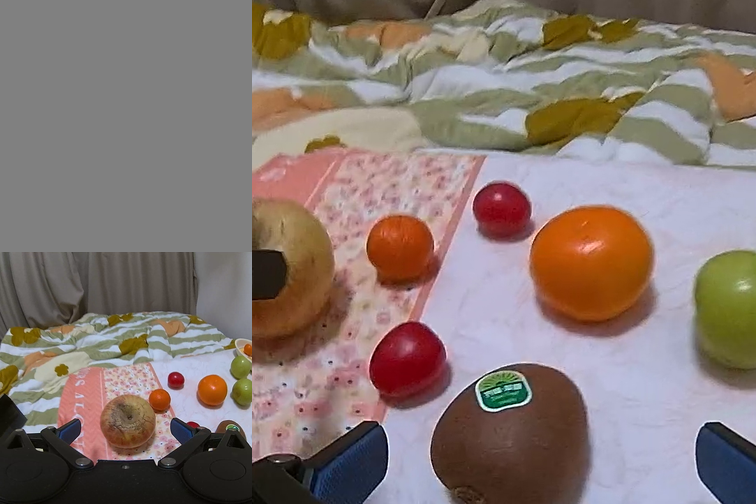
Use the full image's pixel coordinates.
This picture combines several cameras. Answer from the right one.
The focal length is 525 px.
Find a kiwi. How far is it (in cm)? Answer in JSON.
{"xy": [511, 449], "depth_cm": 16.5}
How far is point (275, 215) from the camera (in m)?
0.227
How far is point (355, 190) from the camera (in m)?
0.341
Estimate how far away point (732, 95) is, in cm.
79.2
